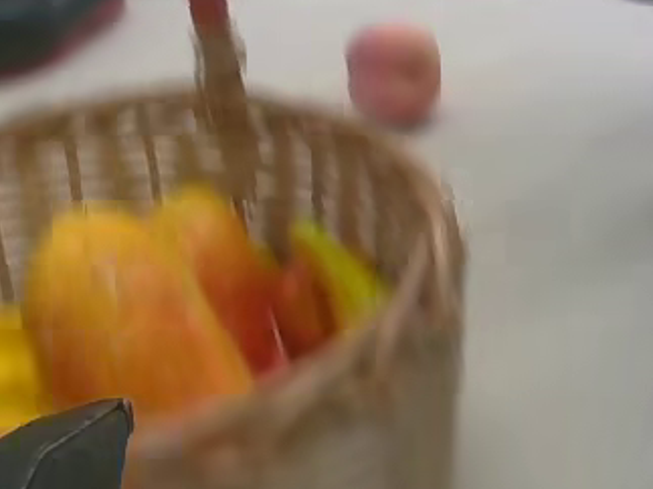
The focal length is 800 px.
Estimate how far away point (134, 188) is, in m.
0.313
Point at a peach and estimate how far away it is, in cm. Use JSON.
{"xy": [395, 59], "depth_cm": 46.7}
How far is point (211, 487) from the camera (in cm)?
16.0
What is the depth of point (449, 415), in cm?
21.5
